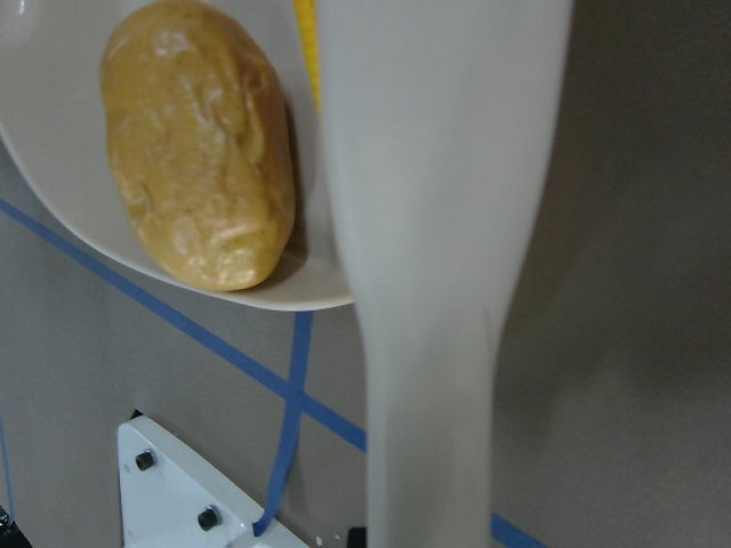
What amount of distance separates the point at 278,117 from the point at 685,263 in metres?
0.126

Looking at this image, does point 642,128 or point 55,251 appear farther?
point 55,251

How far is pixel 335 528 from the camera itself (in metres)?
0.248

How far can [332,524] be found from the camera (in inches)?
9.76

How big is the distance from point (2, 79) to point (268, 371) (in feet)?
0.572

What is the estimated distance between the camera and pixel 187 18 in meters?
0.158

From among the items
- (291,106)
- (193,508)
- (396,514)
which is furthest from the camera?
(193,508)

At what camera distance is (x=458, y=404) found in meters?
0.136

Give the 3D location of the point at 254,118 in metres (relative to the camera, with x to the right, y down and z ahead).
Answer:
(-0.034, -0.047, 0.161)

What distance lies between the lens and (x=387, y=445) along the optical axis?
13.6 centimetres

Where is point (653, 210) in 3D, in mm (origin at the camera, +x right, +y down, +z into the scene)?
(74, -16, 136)

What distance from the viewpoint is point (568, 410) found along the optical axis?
0.164 m

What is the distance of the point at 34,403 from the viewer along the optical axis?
0.470 m

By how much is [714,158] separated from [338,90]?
9.5 cm

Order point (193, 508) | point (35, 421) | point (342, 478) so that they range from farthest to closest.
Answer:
point (35, 421)
point (193, 508)
point (342, 478)

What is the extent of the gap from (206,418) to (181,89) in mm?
198

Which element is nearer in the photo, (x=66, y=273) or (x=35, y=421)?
(x=66, y=273)

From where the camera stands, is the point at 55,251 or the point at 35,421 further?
the point at 35,421

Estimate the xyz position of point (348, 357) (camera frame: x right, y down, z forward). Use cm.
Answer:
(-0.7, 3.5, 21.8)

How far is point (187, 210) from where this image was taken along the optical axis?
0.167 metres

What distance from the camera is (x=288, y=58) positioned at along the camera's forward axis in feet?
0.645

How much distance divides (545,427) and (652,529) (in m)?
0.041
